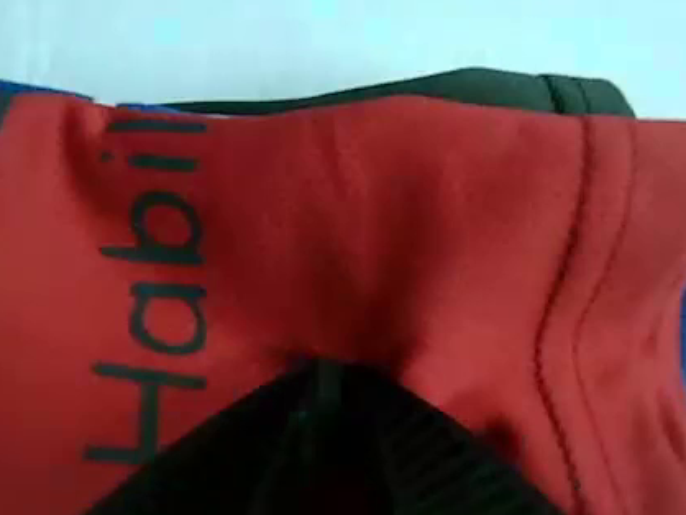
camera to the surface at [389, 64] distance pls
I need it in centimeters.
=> Around 20.7 cm.
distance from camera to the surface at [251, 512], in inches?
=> Around 3.7 in.
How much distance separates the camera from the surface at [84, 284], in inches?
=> Around 5.7 in.
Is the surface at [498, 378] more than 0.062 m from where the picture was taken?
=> Yes.
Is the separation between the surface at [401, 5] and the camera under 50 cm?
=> Yes.
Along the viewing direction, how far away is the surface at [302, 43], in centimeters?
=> Around 20.3 cm.
